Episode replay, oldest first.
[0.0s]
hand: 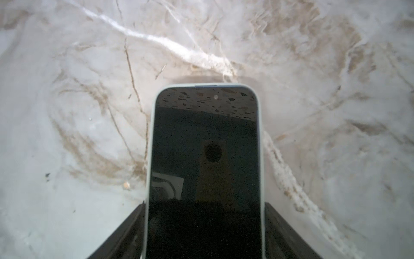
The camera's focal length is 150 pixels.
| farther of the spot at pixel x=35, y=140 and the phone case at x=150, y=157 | The spot at pixel x=35, y=140. |
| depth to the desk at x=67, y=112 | 4.7 inches. |
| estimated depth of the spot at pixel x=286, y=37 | 4.7 inches. |
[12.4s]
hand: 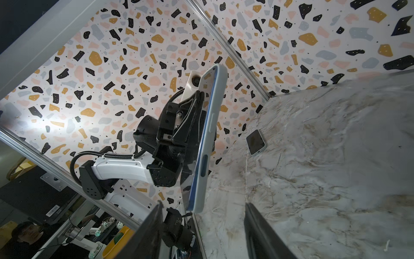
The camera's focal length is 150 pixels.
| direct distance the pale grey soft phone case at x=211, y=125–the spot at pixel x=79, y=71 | 35.0 inches. |
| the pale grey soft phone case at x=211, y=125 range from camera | 5.6 inches. |
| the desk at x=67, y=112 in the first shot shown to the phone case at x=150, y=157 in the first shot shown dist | 3.5 inches. |
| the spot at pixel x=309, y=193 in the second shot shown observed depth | 13.8 inches. |
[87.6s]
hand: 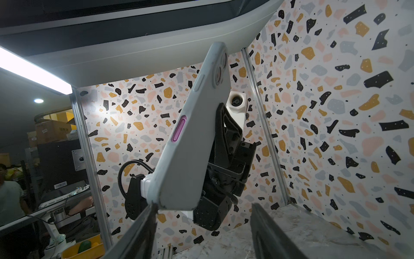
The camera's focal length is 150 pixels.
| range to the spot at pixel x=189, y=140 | 4.6 inches. |
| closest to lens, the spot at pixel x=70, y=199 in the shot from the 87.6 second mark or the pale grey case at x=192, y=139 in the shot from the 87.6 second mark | The pale grey case at x=192, y=139 in the shot from the 87.6 second mark. |
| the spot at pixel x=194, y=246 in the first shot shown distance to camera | 3.4 inches. |
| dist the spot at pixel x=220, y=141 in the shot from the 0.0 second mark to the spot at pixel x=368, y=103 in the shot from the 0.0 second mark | 4.4 inches. |
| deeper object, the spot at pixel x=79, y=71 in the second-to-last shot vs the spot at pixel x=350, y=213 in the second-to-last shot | The spot at pixel x=79, y=71 in the second-to-last shot. |
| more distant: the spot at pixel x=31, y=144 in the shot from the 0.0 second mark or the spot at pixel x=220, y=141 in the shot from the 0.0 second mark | The spot at pixel x=31, y=144 in the shot from the 0.0 second mark. |
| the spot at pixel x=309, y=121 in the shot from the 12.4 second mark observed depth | 20.0 inches. |
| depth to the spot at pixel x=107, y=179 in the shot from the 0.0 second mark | 4.3 inches. |
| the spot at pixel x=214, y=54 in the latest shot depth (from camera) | 5.4 inches. |
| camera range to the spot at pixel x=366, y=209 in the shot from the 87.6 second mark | 20.3 inches. |
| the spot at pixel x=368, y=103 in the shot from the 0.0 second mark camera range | 4.1 inches. |
